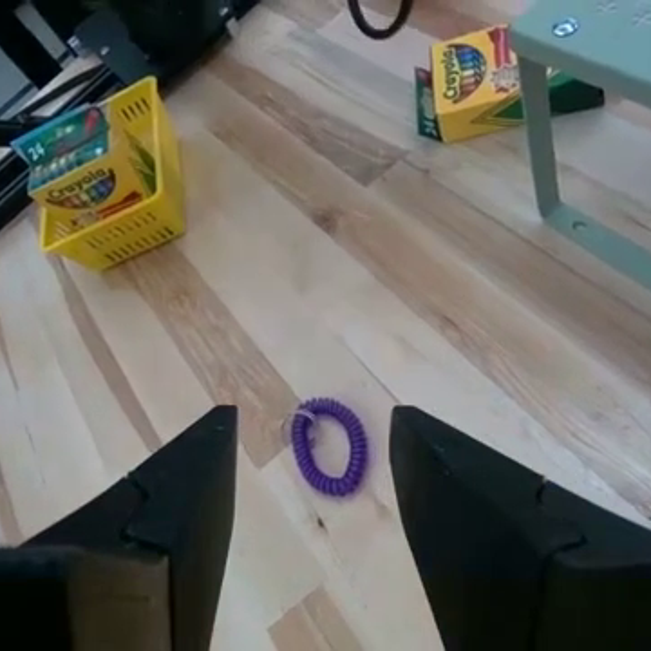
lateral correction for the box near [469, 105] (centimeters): 12.5 right
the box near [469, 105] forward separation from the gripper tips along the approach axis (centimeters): 31.1
